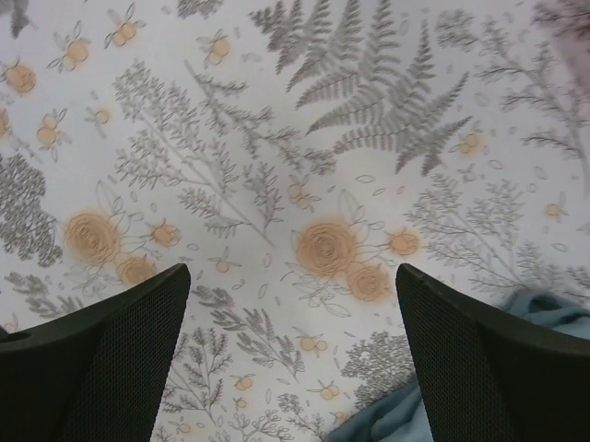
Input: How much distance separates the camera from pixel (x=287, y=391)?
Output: 29.1 centimeters
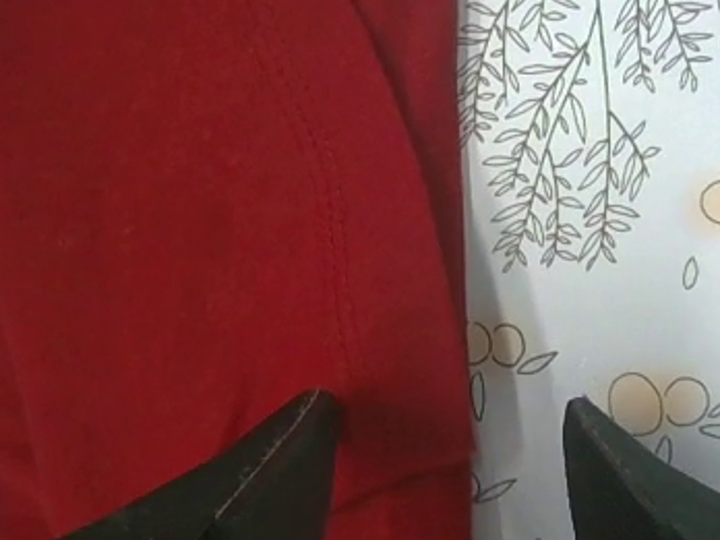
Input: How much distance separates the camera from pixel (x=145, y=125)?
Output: 19.1 centimeters
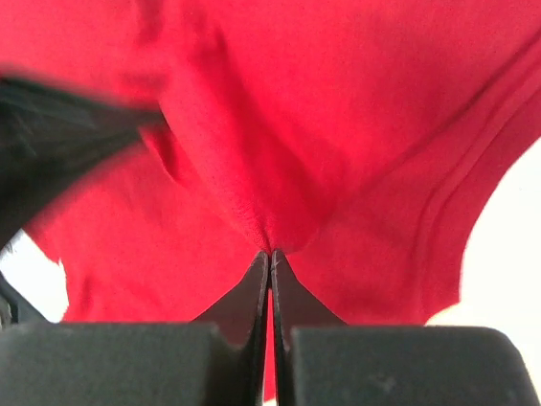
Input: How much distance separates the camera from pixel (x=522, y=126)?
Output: 15.2 centimeters
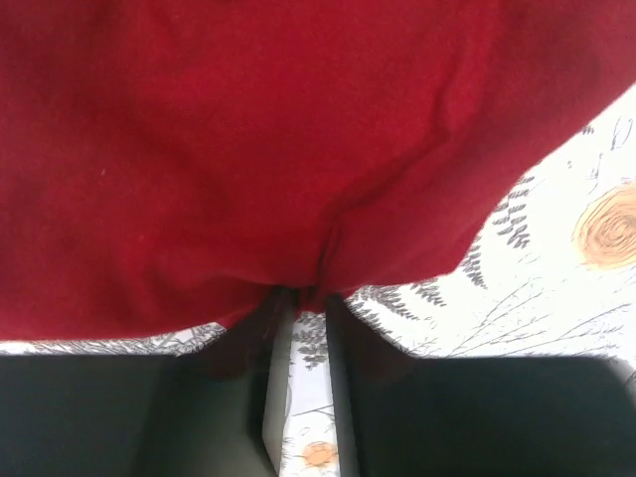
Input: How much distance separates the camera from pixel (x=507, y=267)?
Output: 15.4 centimeters
